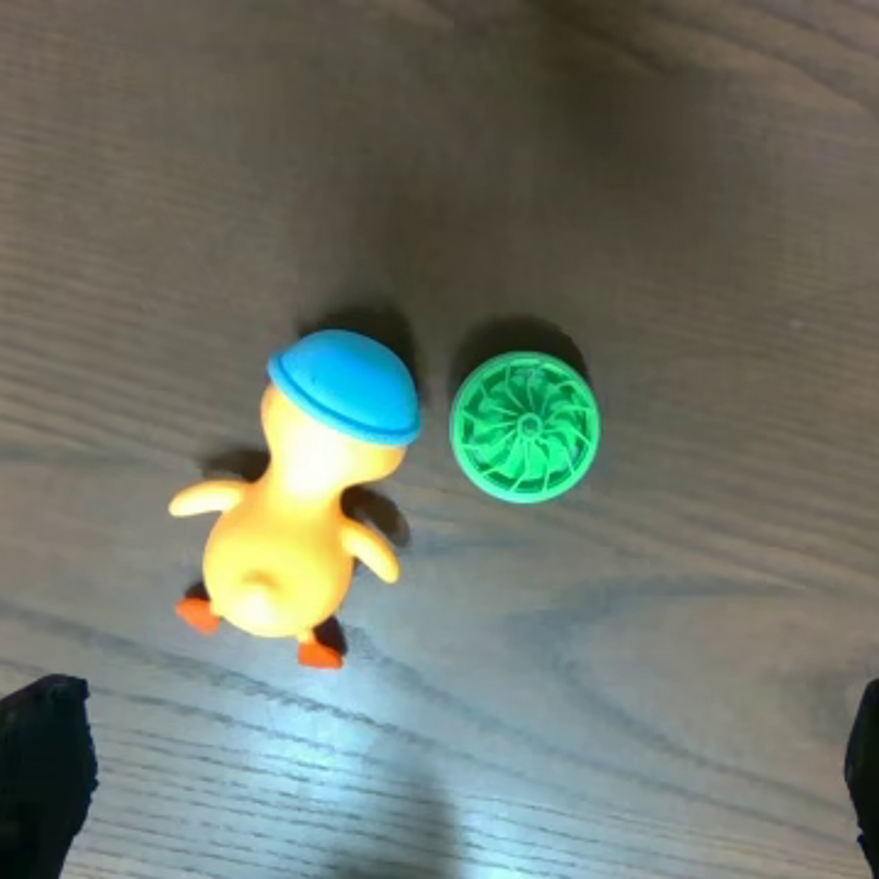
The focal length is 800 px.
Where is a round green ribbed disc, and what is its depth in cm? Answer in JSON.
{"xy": [528, 413], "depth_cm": 26.9}
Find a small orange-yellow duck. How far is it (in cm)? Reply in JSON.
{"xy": [289, 545], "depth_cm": 25.4}
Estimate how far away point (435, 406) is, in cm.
29.5
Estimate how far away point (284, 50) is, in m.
0.291
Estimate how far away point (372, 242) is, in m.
0.293
